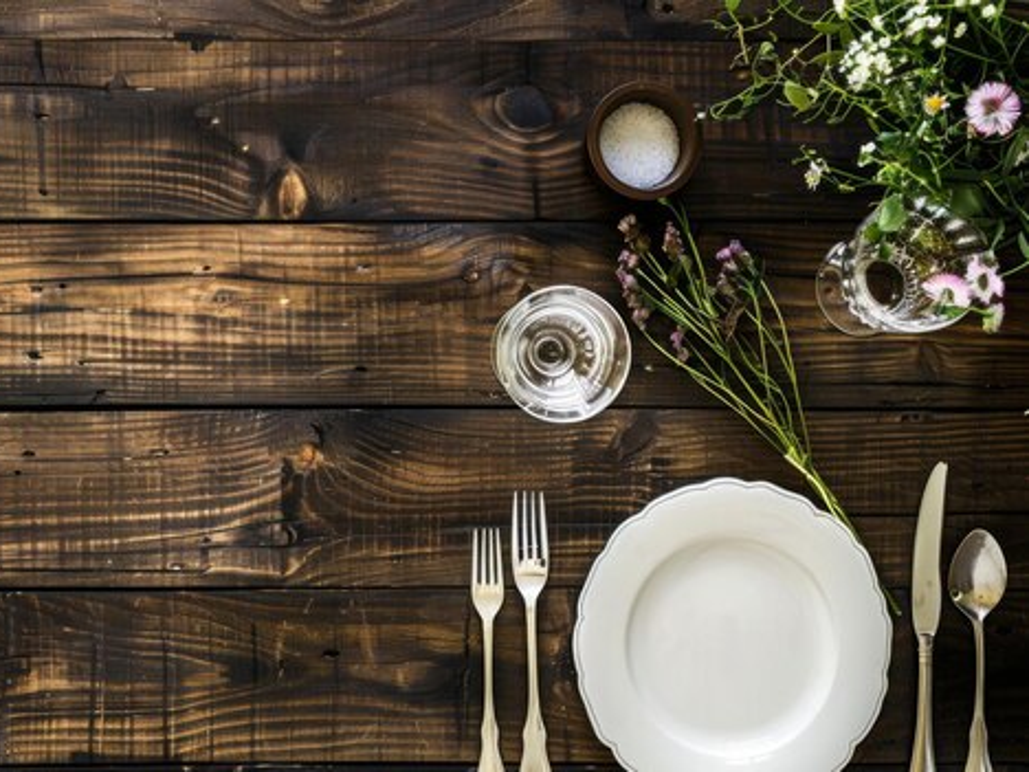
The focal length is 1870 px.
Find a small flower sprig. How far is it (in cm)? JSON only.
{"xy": [722, 337], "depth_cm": 137.6}
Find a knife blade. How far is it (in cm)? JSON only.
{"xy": [928, 555], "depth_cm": 137.5}
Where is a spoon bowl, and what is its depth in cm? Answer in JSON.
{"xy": [977, 575], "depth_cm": 137.2}
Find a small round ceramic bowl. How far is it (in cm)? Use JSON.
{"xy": [680, 126], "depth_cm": 135.9}
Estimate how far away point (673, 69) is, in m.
1.392
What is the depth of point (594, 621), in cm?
135.5
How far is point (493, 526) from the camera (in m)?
1.384
